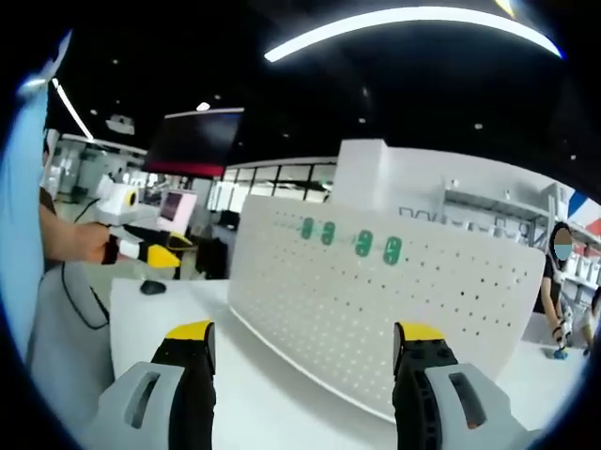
- Does the gap between the lens and the surface at (162, 322) exceed 83 cm? Answer in JSON.
- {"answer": false}
- Which object has the greater depth, the surface at (455, 214) or the surface at (260, 223)? Answer in JSON.
- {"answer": "surface at (455, 214)"}
- Estimate the camera's range to the surface at (247, 184). Give it in centimetres. Answer in JSON.
- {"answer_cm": 516.0}
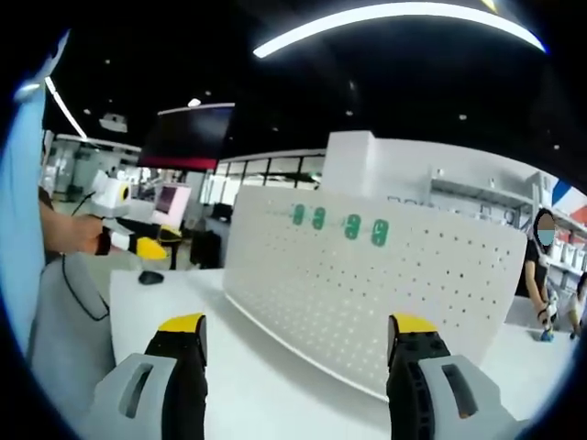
- Does the gap between the lens and the surface at (181, 261) exceed 510 cm? Answer in JSON.
- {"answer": false}
- Which object has the greater depth, the surface at (395, 265) or the surface at (404, 140)? Answer in JSON.
- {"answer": "surface at (404, 140)"}
- Estimate the camera's range to the surface at (269, 161). Give it in centimetres. Answer in JSON.
- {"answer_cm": 475.5}
